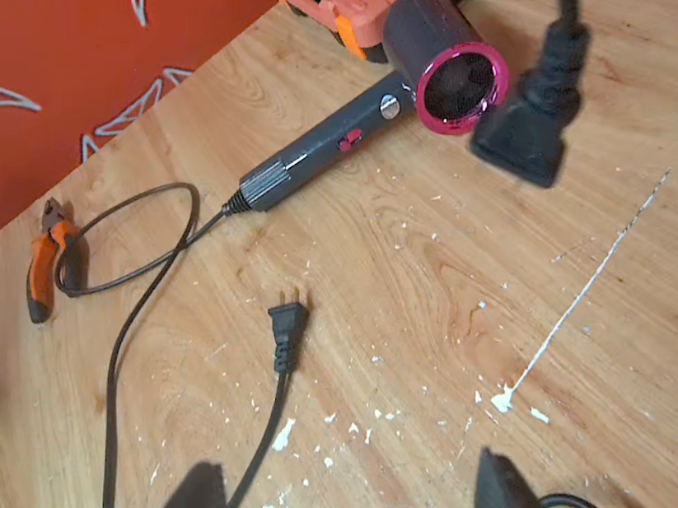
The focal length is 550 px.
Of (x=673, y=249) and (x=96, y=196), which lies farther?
(x=96, y=196)

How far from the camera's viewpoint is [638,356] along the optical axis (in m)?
0.302

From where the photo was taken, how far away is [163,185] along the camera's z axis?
594mm

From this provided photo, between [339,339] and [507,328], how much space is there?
11.5 cm

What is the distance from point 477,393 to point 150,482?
0.230 meters

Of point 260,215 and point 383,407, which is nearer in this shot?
point 383,407

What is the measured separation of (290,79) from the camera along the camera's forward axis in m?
0.599

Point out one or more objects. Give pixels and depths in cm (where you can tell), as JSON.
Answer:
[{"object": "plug", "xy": [520, 120]}, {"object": "grey hair dryer", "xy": [434, 60], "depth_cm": 39.2}]

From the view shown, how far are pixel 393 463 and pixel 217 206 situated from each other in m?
0.294

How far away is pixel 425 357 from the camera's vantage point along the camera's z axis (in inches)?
14.11

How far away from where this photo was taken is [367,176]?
0.464 m

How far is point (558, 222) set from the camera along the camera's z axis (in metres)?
0.363

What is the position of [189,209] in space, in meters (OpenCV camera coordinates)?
(-0.147, -0.044, 0.550)

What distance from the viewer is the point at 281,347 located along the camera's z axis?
396 mm

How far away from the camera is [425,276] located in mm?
389

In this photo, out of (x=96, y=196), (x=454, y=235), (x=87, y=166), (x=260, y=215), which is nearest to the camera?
(x=454, y=235)

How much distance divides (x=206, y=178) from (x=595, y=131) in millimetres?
369

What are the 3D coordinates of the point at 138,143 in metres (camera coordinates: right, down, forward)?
(-0.242, -0.128, 0.665)
